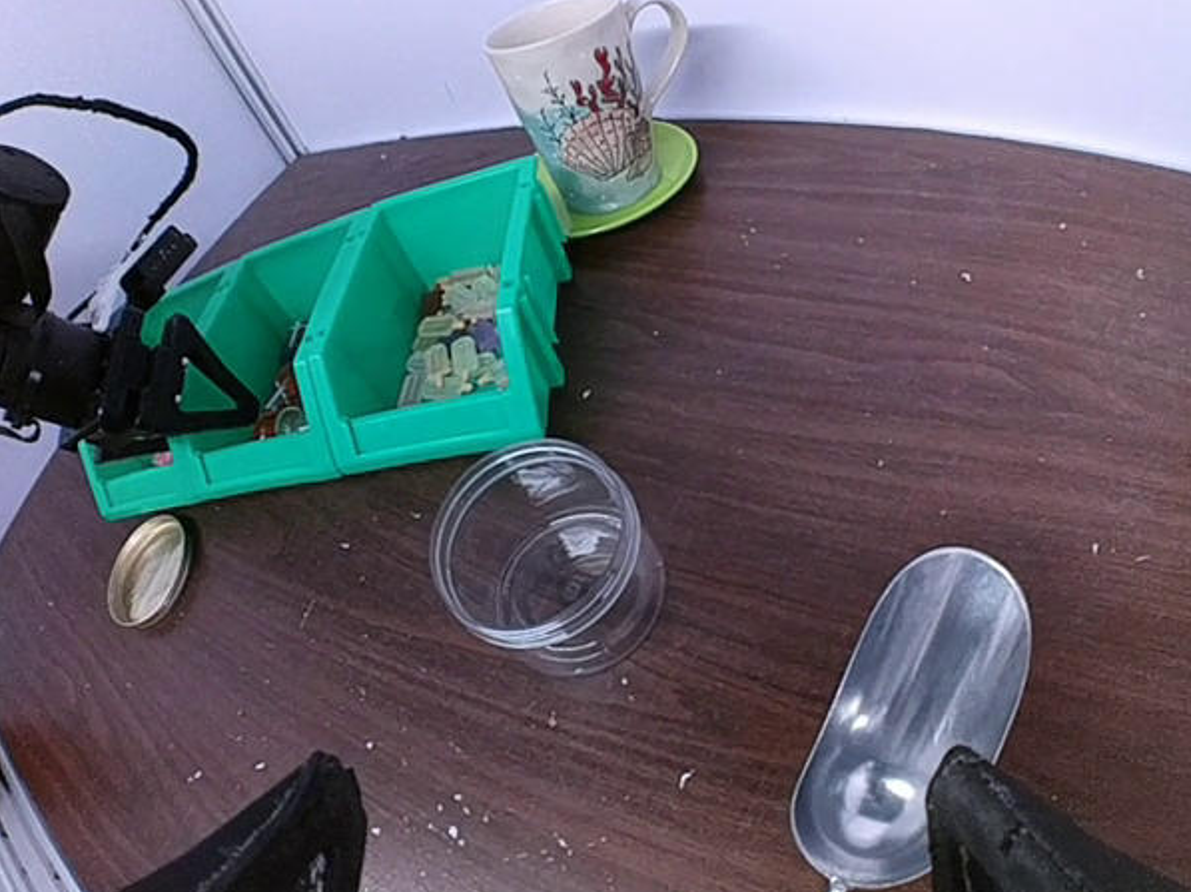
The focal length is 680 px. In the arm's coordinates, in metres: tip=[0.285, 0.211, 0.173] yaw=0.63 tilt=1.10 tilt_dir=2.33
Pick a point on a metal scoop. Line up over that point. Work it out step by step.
Metal scoop: pixel (936, 673)
Spot straight below the gripper: (756, 850)
Error right in the image ≈ 0.067 m
Error up in the image ≈ 0.044 m
Image right, in the arm's axes = (cos(yaw), sin(yaw)) = (cos(0.63), sin(0.63)) = (0.808, 0.589)
Image up, in the arm's axes = (-sin(yaw), cos(yaw)) = (-0.589, 0.808)
Move = error right · image right + error up · image up = 0.067 · (0.808, 0.589) + 0.044 · (-0.589, 0.808) = (0.028, 0.075) m
New position = tip + move = (0.285, 0.211) + (0.028, 0.075) = (0.313, 0.286) m
Distance to move = √(0.028² + 0.075²) = 0.080 m
Already lined up (within 0.02 m)? 0.080 ≥ 0.02, so no
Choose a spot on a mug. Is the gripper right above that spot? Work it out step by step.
Mug: pixel (561, 54)
Spot straight below the gripper: (756, 850)
Error right in the image ≈ -0.045 m
Error up in the image ≈ 0.378 m
Image right, in the arm's axes = (cos(yaw), sin(yaw)) = (cos(0.63), sin(0.63)) = (0.808, 0.589)
Image up, in the arm's axes = (-sin(yaw), cos(yaw)) = (-0.589, 0.808)
Move = error right · image right + error up · image up = -0.045 · (0.808, 0.589) + 0.378 · (-0.589, 0.808) = (-0.259, 0.279) m
New position = tip + move = (0.285, 0.211) + (-0.259, 0.279) = (0.026, 0.490) m
Distance to move = √((-0.259)² + 0.279²) = 0.381 m
Lined up (within 0.02 m)? 0.381 ≥ 0.02, so no
